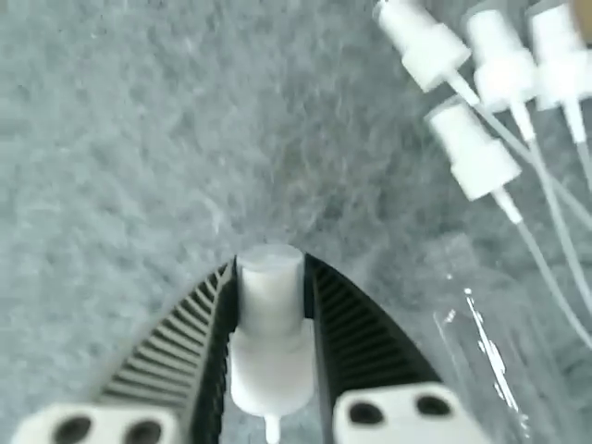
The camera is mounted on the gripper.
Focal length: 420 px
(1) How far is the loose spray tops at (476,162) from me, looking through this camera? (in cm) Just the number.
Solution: 17.6
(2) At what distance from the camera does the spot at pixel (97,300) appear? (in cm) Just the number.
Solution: 21.4
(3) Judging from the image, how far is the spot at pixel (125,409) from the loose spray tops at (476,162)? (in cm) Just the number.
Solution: 15.8
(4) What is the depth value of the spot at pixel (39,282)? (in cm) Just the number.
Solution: 21.9
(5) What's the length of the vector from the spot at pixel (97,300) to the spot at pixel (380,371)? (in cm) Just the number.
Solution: 17.3
